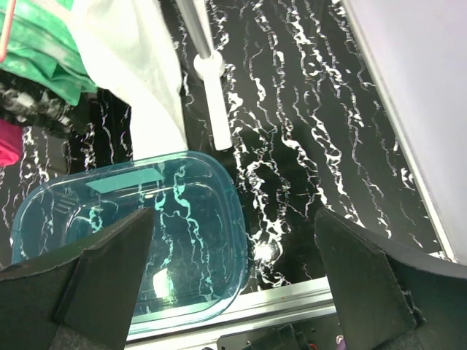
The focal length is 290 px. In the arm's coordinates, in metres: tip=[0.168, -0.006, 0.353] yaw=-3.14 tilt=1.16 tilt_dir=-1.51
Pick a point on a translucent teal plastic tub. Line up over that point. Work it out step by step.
Translucent teal plastic tub: pixel (195, 273)
Where the gripper would land: (266, 248)
Offset right in the picture ≈ -0.121 m
Offset up in the picture ≈ -0.041 m
Picture right, in the arm's axes = (cos(yaw), sin(yaw)) = (cos(-3.14), sin(-3.14)) = (-1.000, -0.002)
Picture up, in the arm's axes = (-sin(yaw), cos(yaw)) = (0.002, -1.000)
Move = offset right * picture right + offset up * picture up = -0.121 * (-1.000, -0.002) + (-0.041) * (0.002, -1.000) = (0.121, 0.041) m
Target = tip + move = (0.168, -0.006) + (0.121, 0.041) = (0.289, 0.035) m
Distance to move = sqrt(0.121^2 + 0.041^2) = 0.128 m
Lined up before the move (within 0.02 m)? 0.128 >= 0.02, so no
